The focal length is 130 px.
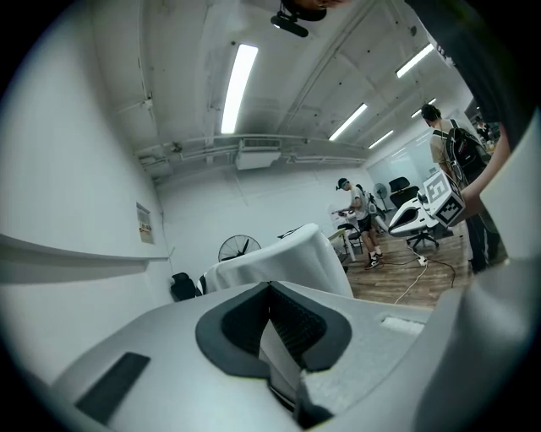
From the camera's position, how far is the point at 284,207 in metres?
3.31

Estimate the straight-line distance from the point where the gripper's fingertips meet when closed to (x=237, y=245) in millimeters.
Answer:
2339

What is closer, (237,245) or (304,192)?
(237,245)

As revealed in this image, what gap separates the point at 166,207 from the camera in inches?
86.93

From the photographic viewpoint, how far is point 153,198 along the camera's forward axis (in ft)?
6.30

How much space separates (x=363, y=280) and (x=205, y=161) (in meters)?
3.88

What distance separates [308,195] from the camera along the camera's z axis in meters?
3.77

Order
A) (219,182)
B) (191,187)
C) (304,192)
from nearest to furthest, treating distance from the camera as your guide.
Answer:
1. (191,187)
2. (219,182)
3. (304,192)

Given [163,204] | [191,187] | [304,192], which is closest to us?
[163,204]

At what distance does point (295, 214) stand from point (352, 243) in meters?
1.79

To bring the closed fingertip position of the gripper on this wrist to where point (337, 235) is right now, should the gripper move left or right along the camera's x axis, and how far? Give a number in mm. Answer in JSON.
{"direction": "right", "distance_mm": 1293}

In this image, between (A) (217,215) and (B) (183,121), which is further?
(A) (217,215)

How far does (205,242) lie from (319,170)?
435.3 centimetres

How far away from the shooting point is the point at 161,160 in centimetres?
178.8

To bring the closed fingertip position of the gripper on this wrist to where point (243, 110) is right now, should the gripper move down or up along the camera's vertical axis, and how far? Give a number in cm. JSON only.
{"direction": "up", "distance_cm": 209.5}

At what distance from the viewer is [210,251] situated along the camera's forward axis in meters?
2.35

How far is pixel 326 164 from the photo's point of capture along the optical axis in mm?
4767

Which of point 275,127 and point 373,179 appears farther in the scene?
point 373,179

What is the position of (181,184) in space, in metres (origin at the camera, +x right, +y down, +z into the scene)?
(-1.991, -0.717, 2.457)

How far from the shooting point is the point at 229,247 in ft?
7.37

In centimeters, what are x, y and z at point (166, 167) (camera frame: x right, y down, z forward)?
(-205.8, -96.6, 200.4)

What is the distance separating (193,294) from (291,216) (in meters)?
2.75

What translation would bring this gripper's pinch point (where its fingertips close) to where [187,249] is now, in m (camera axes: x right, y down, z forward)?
(-1.626, 0.582, 2.064)

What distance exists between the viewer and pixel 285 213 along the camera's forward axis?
10.726ft

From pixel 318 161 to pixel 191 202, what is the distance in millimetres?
3846

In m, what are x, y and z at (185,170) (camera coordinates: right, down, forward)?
(-1.916, -1.046, 2.464)

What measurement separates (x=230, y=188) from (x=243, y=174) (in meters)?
0.56
